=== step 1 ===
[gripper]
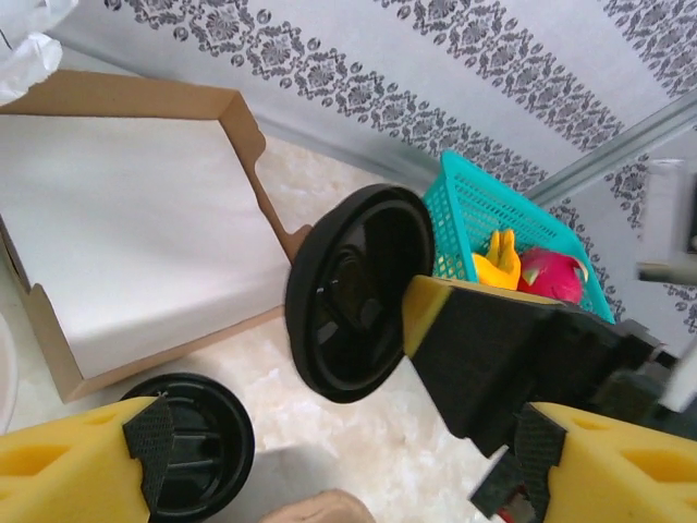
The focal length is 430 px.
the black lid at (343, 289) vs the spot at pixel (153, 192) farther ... The spot at pixel (153, 192).
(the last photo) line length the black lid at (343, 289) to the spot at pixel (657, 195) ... 0.12m.
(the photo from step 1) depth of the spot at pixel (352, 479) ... 0.36m.
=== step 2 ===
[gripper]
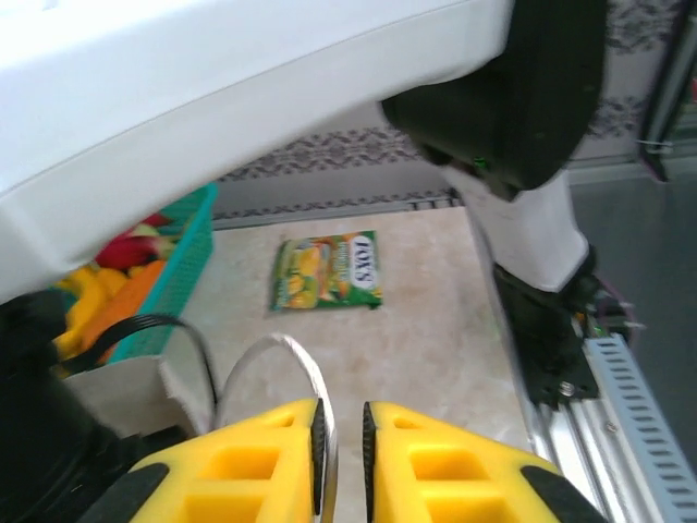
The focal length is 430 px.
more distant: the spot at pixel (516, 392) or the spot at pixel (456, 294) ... The spot at pixel (456, 294).
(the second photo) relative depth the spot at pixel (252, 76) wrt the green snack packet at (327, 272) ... -0.47m.
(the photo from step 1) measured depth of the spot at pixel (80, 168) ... 0.31m.
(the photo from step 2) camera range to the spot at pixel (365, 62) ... 0.13m.
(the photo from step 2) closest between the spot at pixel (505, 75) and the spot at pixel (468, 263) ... The spot at pixel (505, 75).
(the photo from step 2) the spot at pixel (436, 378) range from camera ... 0.48m.
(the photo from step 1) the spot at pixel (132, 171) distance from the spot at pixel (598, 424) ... 0.35m.
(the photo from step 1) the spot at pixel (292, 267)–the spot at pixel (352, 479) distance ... 0.28m.
